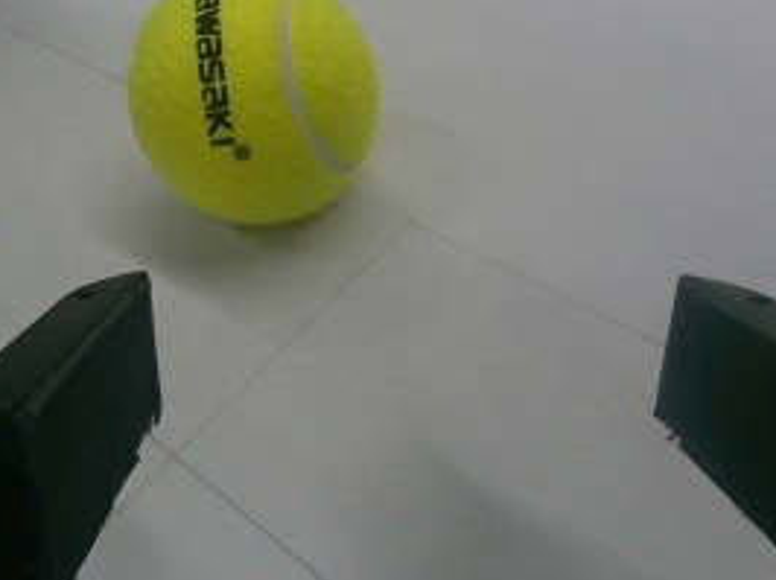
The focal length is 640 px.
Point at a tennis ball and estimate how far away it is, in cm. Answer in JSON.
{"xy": [252, 88], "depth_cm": 14.3}
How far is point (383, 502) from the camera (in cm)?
13.2
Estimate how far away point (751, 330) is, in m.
0.075
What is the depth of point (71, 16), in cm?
28.1
